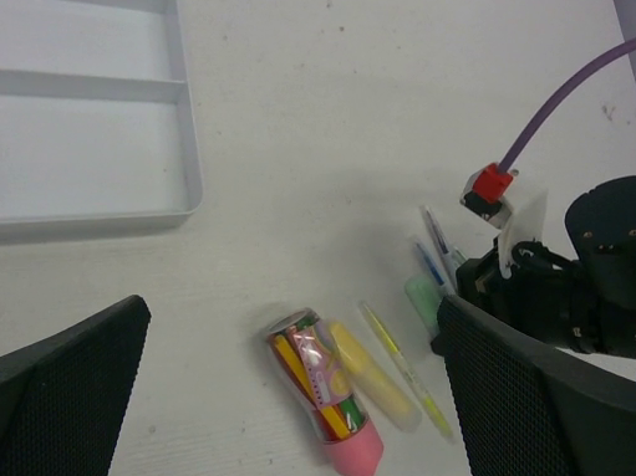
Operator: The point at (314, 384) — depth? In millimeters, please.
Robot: roughly 343 mm
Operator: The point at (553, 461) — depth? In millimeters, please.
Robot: roughly 84 mm
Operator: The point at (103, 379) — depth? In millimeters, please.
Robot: roughly 116 mm
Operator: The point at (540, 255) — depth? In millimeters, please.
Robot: roughly 351 mm
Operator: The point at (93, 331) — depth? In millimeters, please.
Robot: roughly 114 mm
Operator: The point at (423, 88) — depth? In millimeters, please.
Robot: roughly 522 mm
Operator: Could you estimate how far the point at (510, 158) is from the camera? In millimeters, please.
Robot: roughly 339 mm
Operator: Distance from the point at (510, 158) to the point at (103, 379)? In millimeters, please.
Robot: roughly 304 mm
